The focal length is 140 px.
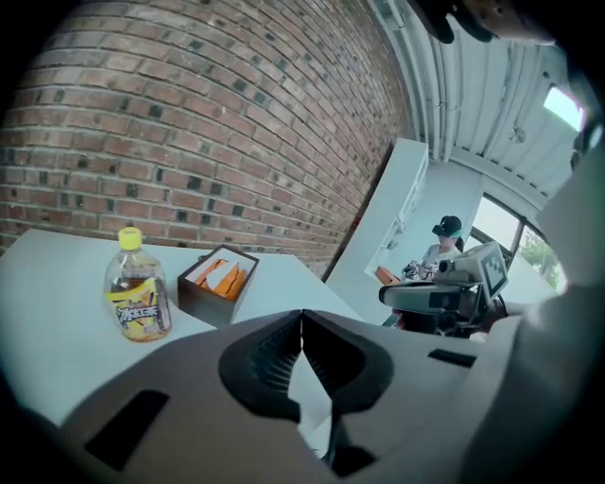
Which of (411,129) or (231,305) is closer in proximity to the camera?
(231,305)

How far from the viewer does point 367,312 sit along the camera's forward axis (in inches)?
41.08

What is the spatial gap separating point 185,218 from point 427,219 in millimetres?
2633

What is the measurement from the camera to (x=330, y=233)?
1.06 metres

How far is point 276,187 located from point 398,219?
1.03m

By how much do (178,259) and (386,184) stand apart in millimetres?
1355

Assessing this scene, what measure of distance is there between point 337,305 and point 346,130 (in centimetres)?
88.9

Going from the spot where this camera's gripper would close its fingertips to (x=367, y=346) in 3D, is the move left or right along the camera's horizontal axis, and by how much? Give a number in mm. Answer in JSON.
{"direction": "right", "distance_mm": 20}

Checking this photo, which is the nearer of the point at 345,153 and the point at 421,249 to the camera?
the point at 345,153

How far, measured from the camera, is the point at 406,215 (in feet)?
4.00

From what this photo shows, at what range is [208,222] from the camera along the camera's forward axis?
475 millimetres

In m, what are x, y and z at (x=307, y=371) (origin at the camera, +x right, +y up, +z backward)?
(0.014, -0.292, -0.255)

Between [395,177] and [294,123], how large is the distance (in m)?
0.92

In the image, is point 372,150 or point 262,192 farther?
point 372,150

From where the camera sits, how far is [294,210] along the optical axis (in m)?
0.72

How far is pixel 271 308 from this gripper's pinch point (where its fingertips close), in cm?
33.0

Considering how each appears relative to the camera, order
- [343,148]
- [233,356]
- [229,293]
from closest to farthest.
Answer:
[233,356] → [229,293] → [343,148]

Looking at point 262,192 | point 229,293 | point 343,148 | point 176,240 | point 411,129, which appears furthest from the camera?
point 411,129

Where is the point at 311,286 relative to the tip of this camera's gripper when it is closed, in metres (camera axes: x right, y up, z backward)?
(0.034, -0.144, -0.488)

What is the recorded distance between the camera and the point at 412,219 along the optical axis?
6.056 ft

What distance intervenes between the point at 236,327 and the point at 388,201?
123.5 cm

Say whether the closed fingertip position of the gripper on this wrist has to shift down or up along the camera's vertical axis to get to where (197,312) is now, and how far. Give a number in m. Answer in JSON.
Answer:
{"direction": "down", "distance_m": 0.099}

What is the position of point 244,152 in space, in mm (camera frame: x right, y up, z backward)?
(-201, 311, -434)

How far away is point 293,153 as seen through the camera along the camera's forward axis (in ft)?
1.82

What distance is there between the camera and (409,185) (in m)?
0.90

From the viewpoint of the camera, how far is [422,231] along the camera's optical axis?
1755 mm

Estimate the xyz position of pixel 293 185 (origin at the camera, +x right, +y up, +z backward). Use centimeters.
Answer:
(-3.8, 26.0, -64.2)
